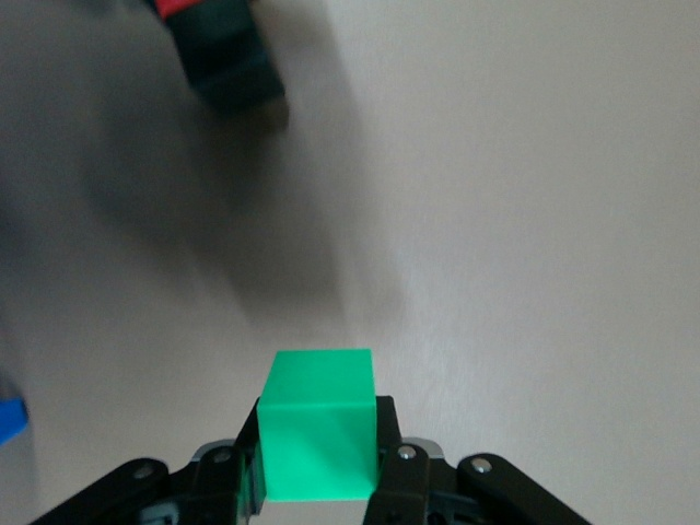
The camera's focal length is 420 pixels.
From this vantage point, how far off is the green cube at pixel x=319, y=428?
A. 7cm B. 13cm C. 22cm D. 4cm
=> B
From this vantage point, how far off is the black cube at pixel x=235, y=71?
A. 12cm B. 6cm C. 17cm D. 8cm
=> C
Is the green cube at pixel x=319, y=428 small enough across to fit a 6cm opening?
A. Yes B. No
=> A
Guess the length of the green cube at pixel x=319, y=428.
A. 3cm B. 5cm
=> B
